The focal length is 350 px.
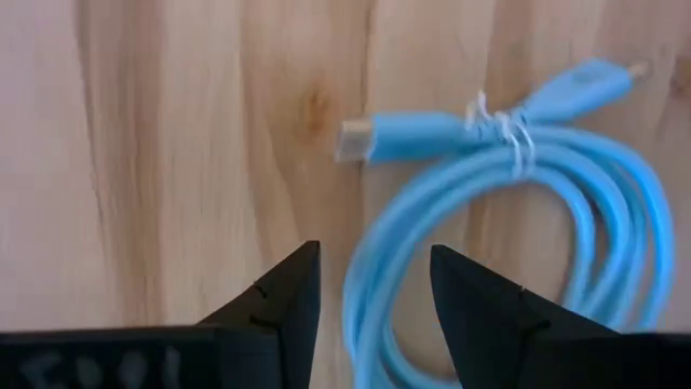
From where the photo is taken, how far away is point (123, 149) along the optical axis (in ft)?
0.358

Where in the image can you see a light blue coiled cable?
[506, 216]

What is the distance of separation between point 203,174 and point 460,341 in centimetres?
9.3

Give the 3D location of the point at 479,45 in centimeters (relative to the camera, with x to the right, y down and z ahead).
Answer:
(4.9, -5.6, 12.9)

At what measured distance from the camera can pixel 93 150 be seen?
0.107 metres

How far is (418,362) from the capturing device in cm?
15.7

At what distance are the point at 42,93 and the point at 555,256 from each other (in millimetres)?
200

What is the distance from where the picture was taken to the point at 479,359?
0.074 m

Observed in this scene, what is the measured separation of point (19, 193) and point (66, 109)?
0.098 ft

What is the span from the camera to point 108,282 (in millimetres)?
118

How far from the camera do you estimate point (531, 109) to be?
5.03 inches

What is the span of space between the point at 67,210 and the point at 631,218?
0.214 m

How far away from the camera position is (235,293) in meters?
0.131

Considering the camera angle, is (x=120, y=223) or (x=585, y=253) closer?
(x=120, y=223)

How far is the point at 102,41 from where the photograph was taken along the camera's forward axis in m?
0.101

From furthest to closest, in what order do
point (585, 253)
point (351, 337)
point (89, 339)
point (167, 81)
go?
point (585, 253) > point (351, 337) > point (167, 81) > point (89, 339)

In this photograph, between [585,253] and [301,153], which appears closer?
[301,153]

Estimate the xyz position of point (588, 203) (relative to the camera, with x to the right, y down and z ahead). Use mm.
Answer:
(103, 3, 149)
